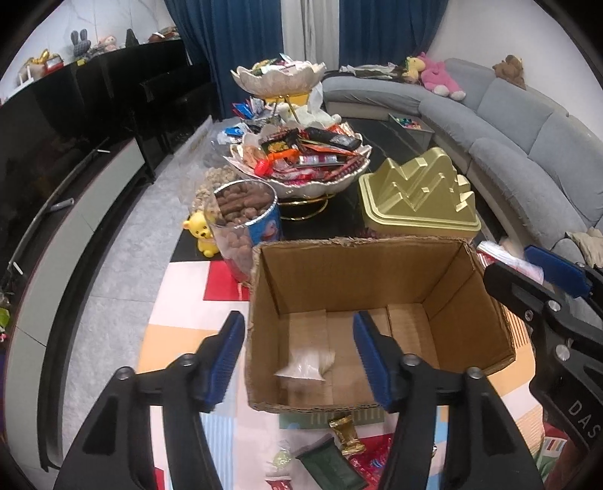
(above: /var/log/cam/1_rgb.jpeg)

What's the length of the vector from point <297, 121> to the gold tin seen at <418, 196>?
It's about 41.6 centimetres.

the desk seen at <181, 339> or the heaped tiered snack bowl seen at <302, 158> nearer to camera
The desk, by the look of it.

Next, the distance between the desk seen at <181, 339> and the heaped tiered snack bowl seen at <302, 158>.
Roughly 35.9 centimetres in a straight line.

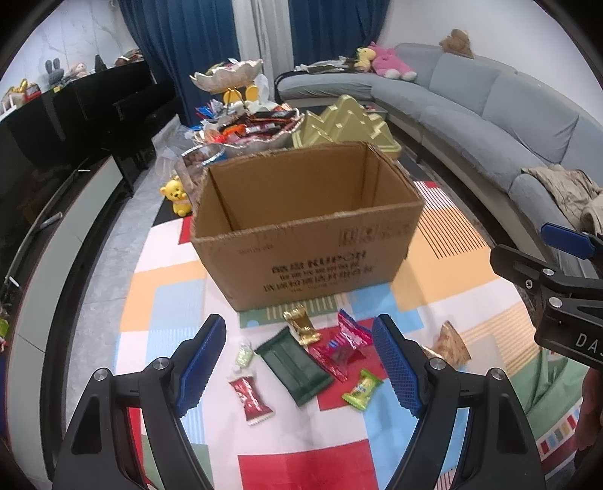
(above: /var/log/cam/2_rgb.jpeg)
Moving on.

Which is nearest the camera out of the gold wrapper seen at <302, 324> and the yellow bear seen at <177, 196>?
The gold wrapper is the nearer one.

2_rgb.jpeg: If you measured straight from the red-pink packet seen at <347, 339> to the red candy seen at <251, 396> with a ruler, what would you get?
Straight line: 12.7 centimetres.

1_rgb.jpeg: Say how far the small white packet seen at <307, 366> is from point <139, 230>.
approx 125.9 centimetres

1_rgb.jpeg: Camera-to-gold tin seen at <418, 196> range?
About 28.9 centimetres from the camera.

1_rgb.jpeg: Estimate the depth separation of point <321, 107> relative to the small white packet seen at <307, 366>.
It's 135.4 centimetres farther away.

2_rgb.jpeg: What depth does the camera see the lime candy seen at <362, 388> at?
Close to 22.2 centimetres.

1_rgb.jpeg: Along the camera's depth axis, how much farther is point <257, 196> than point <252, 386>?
Around 16.7 centimetres, I think.

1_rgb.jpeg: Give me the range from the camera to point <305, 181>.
It's roughly 38.2 centimetres from the lens.

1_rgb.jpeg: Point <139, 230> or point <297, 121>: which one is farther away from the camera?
Probably point <139, 230>.

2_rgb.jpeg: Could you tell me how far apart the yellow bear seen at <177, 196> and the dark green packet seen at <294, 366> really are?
I get 40.4 centimetres.

